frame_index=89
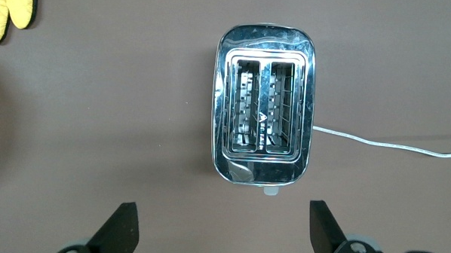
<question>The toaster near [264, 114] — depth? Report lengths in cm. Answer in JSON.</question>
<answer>{"estimate_cm": 44.0}</answer>
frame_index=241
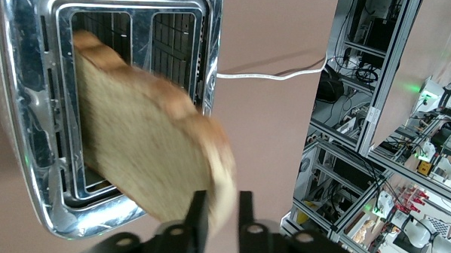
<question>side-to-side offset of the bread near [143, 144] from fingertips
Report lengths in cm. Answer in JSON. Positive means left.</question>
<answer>{"left_cm": 5.3}</answer>
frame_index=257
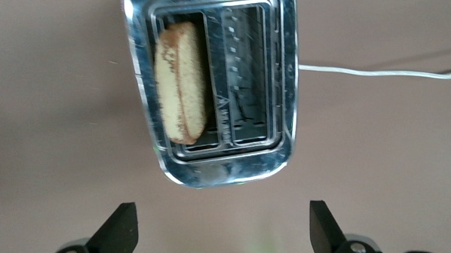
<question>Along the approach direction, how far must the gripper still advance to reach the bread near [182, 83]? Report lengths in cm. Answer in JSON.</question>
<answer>{"estimate_cm": 8.6}</answer>
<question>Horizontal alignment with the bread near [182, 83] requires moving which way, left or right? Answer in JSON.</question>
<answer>{"estimate": "left"}</answer>
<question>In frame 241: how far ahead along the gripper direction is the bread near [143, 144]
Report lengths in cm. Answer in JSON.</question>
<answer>{"estimate_cm": 2.7}</answer>
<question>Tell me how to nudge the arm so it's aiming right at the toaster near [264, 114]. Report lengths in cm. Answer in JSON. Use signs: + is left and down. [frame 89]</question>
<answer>{"left_cm": -4.5, "down_cm": -0.6}</answer>
